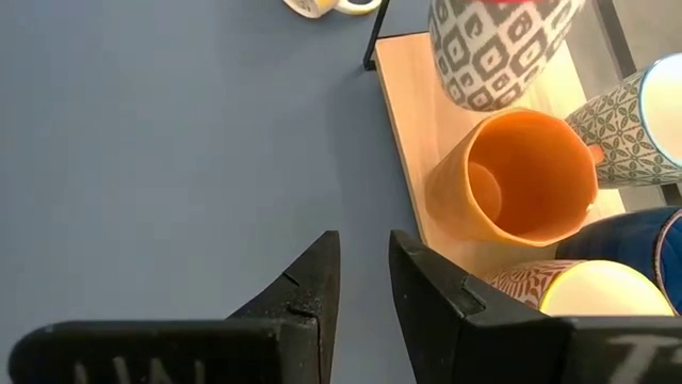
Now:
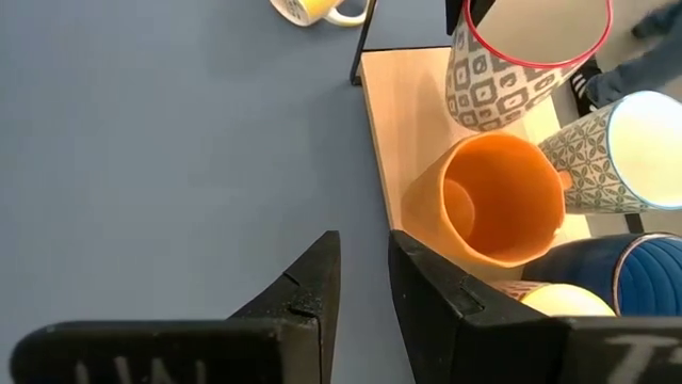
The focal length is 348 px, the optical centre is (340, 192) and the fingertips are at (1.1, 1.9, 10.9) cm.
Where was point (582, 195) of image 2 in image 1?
[615, 168]
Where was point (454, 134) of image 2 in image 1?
[475, 117]
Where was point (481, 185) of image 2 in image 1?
[506, 166]
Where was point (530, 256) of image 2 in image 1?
[563, 234]
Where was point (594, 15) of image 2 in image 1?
out of view
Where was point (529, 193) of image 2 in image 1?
[557, 170]
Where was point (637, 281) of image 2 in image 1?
[681, 254]
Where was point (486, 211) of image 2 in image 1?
[514, 192]
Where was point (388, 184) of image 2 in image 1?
[410, 171]
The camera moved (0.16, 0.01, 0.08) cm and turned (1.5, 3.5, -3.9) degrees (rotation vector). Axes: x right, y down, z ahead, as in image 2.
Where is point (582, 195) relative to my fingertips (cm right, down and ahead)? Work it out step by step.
Same point in image 1: (615, 168)
Lens distortion: small
Without the rotation = (615, 168) rotated by (-1.5, -3.5, 3.9) degrees = (582, 195)
Parallax in x = 582 - 582 = 0 px, too small to triangulate
Estimated depth ≈ 26.0 cm
Right of the camera ≈ 18.3 cm
Down from the camera ≈ 0.3 cm
Offset = (right, down, depth) - fingertips = (18.3, 0.3, 26.0) - (1.1, 1.9, 10.9) = (17.2, -1.6, 15.1) cm
Is that point where the fingertips would close? no
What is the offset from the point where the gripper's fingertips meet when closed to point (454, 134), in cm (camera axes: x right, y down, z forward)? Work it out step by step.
Same point in image 1: (475, 117)
Lens distortion: small
Without the rotation = (475, 117) rotated by (-1.5, -3.5, 3.9) degrees = (455, 136)
Parallax in y = 136 - 134 = 2 px, too small to triangulate
Estimated depth ≈ 32.8 cm
Right of the camera = (x - centre x) * depth / focal length = (454 - 340) * 32.8 / 348 = 10.7 cm
Down from the camera = (y - centre y) * depth / focal length = (134 - 192) * 32.8 / 348 = -5.5 cm
Offset = (right, down, depth) - fingertips = (10.7, -5.5, 32.8) - (1.1, 1.9, 10.9) = (9.6, -7.4, 21.9) cm
Is that point where the fingertips would close? no
